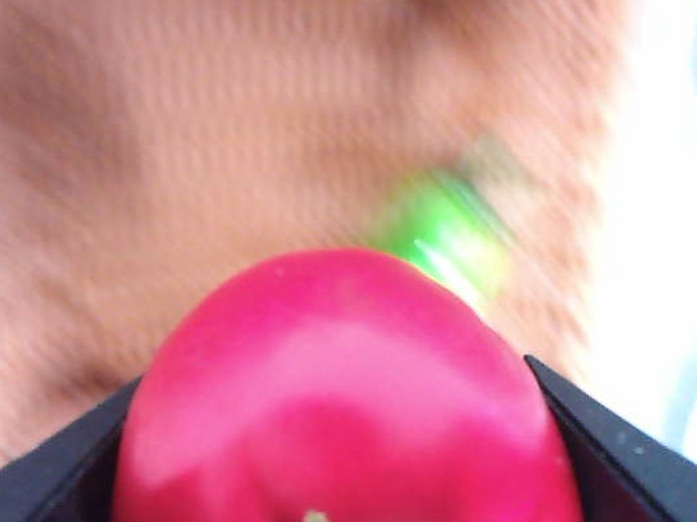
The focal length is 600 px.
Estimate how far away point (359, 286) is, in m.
0.090
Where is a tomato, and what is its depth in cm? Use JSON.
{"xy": [331, 385], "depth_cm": 7.9}
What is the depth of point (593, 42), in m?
0.196
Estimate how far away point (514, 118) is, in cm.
20.5
